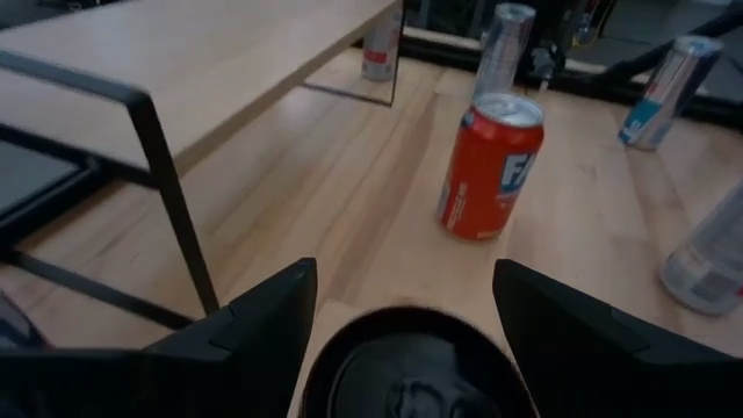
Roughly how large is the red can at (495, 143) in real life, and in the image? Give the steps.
Physical size: about 12.8 cm
Edge pixels: (457, 234), (517, 95)
Size in the image = sqrt((517 - 457)^2 + (234 - 95)^2) = 151 px
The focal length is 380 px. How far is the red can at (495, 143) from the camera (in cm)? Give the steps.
Distance = focal length * physical size / size in the image = 380 * 12.8 / 151 = 32.2 cm
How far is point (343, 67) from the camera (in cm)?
63.9
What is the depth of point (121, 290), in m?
0.280
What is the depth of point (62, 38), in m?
0.250
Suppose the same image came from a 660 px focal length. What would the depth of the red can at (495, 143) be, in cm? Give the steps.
Distance = focal length * physical size / size in the image = 660 * 12.8 / 151 = 55.9 cm
